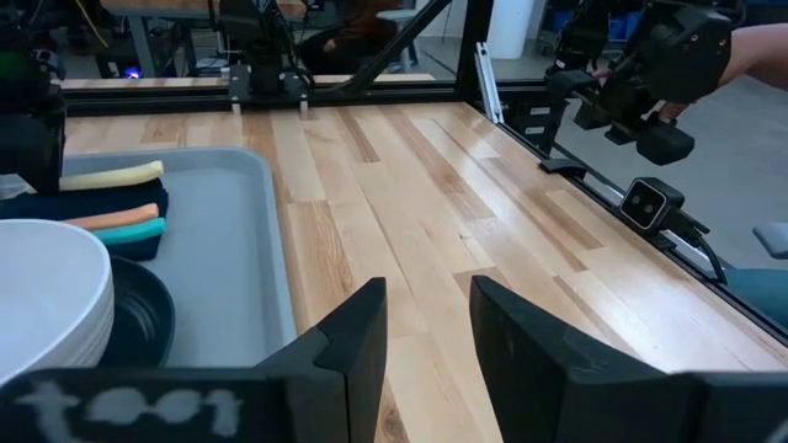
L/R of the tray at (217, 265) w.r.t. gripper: Left
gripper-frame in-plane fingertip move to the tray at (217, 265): Left: 169 millimetres, then down: 97 millimetres
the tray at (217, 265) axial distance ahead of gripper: 220 millimetres
